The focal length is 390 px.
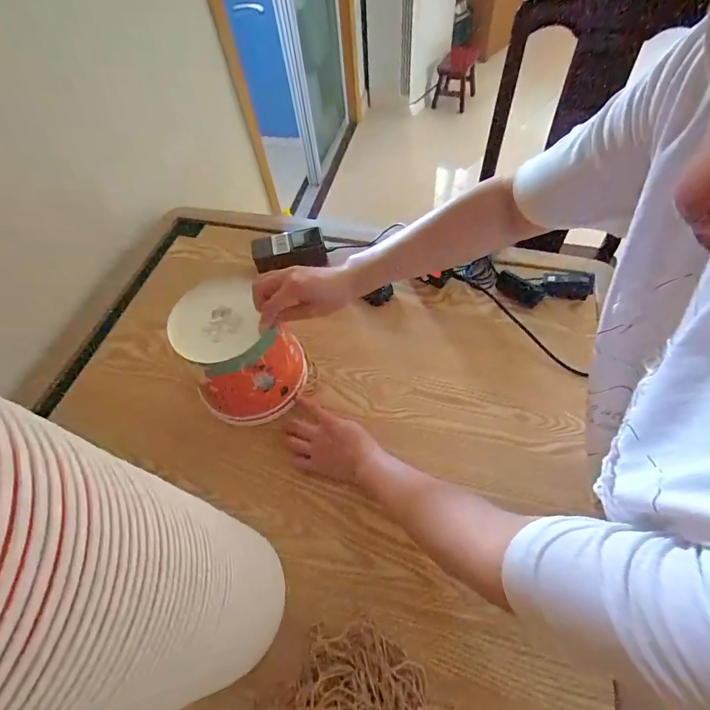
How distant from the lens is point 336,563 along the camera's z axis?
47.9cm

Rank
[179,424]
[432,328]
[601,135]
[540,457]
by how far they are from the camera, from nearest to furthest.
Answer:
[601,135]
[540,457]
[179,424]
[432,328]

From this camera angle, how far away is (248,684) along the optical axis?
0.414 meters

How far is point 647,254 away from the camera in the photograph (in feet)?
0.970

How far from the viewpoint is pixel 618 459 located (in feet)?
0.883

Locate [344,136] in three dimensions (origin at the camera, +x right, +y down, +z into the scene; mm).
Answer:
(-60, -1287, 2313)

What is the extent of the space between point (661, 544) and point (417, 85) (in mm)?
2797

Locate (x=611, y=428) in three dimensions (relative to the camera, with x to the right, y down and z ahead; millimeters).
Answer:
(238, 69, 365)

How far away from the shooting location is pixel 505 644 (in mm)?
427

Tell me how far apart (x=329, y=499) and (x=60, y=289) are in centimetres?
114.3

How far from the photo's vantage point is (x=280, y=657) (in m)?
0.423

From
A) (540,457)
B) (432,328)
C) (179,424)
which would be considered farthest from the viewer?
(432,328)

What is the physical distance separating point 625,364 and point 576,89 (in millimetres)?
951

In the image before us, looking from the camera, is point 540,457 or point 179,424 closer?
point 540,457

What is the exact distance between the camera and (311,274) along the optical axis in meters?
0.454

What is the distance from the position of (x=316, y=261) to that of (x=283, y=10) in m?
1.764

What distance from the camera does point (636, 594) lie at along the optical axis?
0.641ft

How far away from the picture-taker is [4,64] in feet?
2.162

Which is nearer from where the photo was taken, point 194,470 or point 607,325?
point 607,325

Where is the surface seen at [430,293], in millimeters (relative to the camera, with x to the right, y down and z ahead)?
(130, -107, 681)

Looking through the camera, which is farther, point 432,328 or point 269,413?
point 432,328

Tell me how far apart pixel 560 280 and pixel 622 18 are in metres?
0.683

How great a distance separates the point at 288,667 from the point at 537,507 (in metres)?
0.335
